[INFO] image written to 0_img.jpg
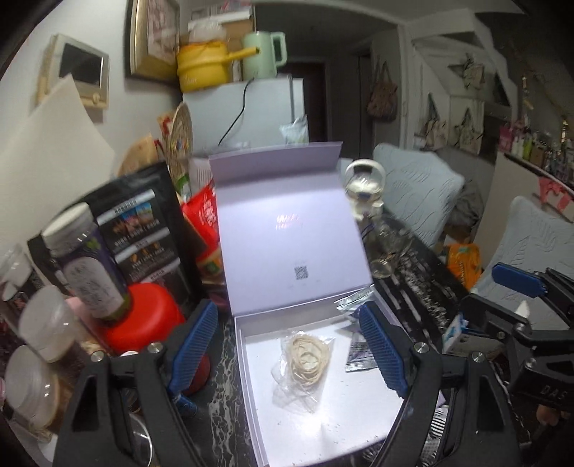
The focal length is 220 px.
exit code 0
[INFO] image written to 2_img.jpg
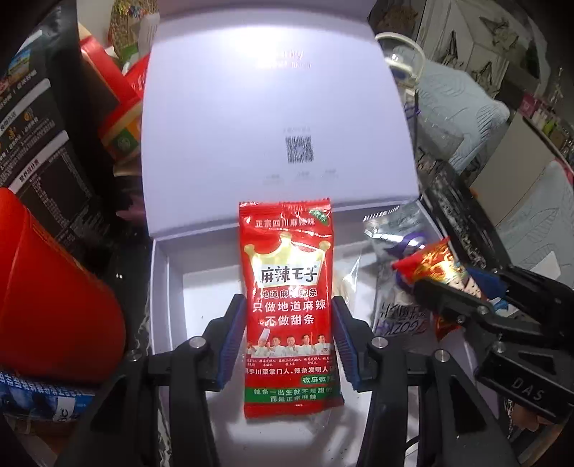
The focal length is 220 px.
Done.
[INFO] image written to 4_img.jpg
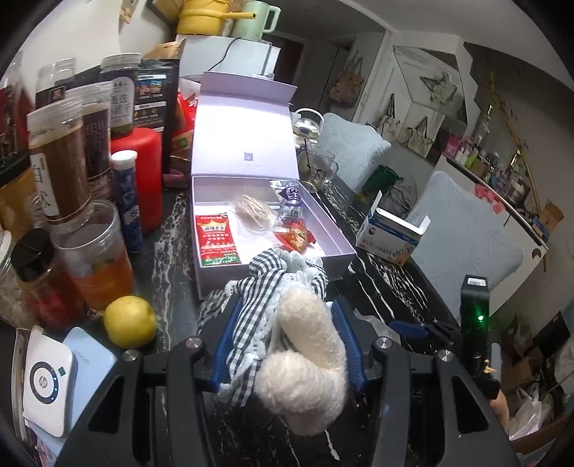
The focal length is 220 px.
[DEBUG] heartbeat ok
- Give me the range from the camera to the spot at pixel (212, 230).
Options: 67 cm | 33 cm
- 33 cm
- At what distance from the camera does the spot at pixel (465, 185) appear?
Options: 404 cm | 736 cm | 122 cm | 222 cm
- 122 cm
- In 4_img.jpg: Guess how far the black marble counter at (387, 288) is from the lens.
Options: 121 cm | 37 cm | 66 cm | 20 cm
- 37 cm
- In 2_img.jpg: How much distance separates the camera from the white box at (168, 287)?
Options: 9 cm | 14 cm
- 14 cm
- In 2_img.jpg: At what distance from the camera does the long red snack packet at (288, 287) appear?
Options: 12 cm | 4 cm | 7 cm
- 12 cm
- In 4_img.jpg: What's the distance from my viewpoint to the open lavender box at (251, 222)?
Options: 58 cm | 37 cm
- 37 cm
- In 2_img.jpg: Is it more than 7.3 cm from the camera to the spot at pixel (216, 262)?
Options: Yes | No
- Yes
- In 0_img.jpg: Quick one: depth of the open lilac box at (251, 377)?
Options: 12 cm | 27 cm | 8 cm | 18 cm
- 27 cm
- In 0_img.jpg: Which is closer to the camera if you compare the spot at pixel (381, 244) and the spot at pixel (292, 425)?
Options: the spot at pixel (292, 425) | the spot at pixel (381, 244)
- the spot at pixel (292, 425)
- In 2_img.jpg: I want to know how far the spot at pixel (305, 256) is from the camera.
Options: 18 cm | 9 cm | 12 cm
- 12 cm
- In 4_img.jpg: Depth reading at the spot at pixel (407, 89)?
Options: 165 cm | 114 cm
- 165 cm
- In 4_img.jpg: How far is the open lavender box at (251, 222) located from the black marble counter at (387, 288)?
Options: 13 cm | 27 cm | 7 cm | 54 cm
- 27 cm
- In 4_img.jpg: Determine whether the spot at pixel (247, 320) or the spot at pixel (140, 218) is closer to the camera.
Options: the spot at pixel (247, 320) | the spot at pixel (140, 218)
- the spot at pixel (247, 320)
